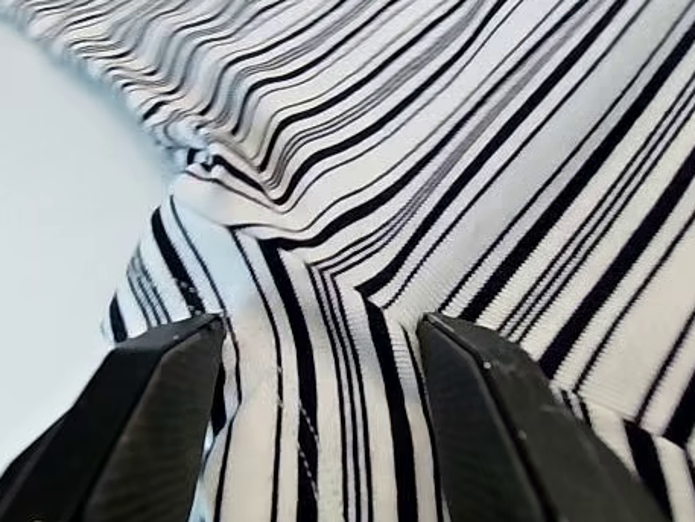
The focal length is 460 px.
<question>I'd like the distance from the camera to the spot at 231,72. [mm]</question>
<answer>177</answer>
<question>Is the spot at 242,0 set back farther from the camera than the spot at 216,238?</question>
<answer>Yes.</answer>
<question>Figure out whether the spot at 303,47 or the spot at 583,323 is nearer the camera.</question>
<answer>spot at 583,323</answer>
